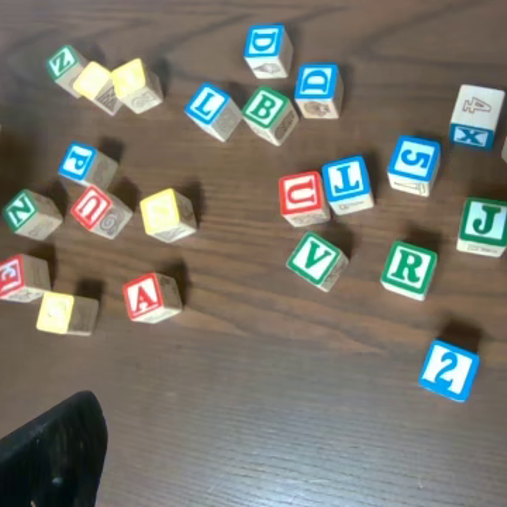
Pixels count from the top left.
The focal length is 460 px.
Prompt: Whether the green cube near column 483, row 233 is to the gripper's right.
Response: Yes.

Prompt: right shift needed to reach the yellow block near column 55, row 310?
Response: No.

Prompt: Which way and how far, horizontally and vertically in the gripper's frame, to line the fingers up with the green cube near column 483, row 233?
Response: It's 10.8 centimetres right and 4.0 centimetres down in the gripper's frame.

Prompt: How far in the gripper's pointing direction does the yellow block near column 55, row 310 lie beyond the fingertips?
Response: 23.6 centimetres in the pointing direction.

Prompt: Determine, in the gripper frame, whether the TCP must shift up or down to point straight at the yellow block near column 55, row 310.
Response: You'd move down.

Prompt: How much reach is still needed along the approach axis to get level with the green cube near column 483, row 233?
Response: Something like 19.9 centimetres.

